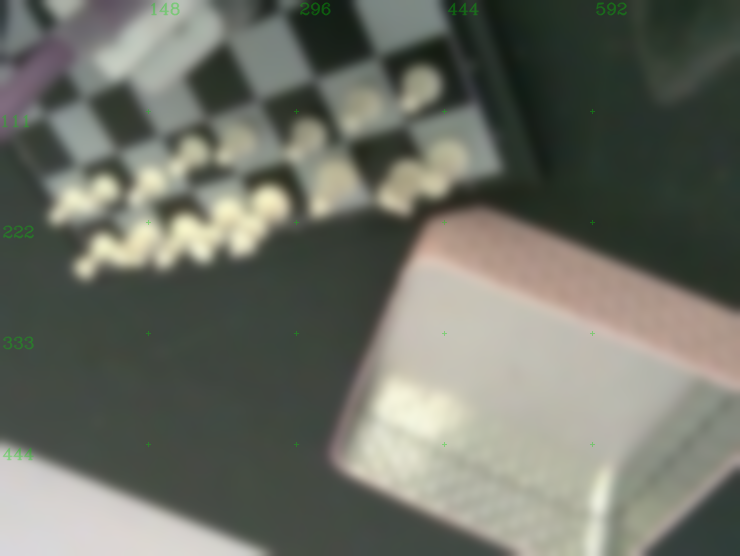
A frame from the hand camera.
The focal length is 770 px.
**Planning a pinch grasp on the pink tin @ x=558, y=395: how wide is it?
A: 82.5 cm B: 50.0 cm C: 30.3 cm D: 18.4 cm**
D

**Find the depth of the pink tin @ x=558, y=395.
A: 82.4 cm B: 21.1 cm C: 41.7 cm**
C

